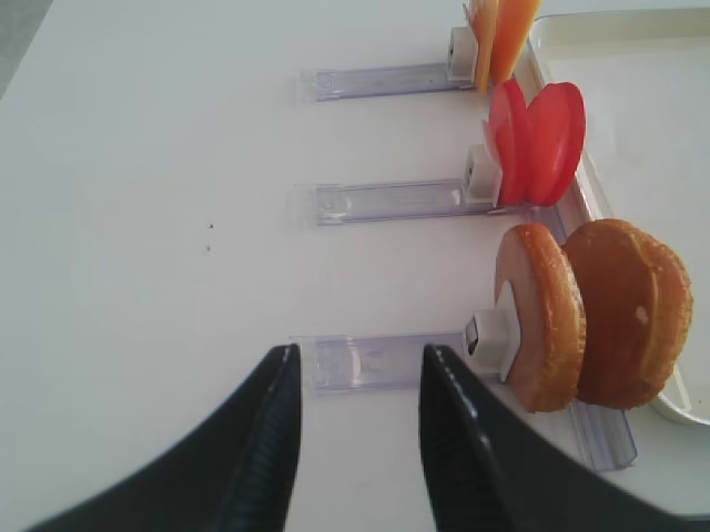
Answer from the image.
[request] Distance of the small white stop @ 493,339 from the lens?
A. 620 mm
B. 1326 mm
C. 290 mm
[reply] C. 290 mm
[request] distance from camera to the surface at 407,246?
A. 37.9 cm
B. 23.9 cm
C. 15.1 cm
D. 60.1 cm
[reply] A. 37.9 cm
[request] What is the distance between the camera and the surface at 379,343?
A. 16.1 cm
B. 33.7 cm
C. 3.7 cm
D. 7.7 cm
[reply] B. 33.7 cm
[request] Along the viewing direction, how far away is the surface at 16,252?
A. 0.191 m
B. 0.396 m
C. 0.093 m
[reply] B. 0.396 m
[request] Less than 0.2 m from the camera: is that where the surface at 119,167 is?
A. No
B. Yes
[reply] A. No
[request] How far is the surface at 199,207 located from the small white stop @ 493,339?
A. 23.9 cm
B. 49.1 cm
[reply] A. 23.9 cm
